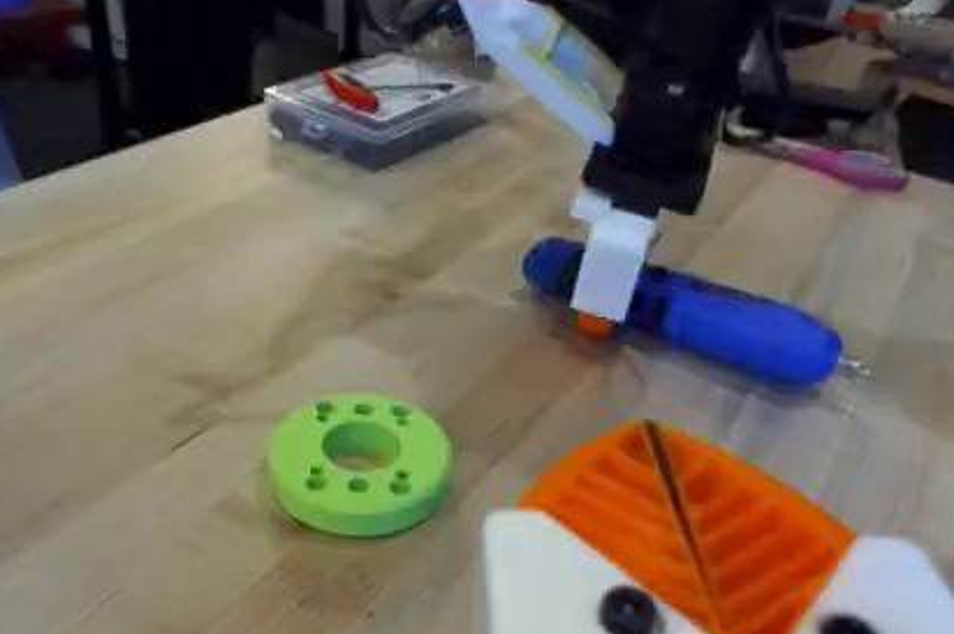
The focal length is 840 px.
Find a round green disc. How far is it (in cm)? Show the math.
Pixel: (360, 445)
Edge pixels: (267, 465), (450, 465)
Apparent size = 450 - 267 = 183 px
Real size ≈ 8.6 cm
Depth = focal length · real size / apparent size = 840 · 8.6 / 183 = 39.5 cm
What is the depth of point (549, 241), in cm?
56.2
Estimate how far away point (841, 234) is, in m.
0.708
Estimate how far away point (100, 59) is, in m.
2.603
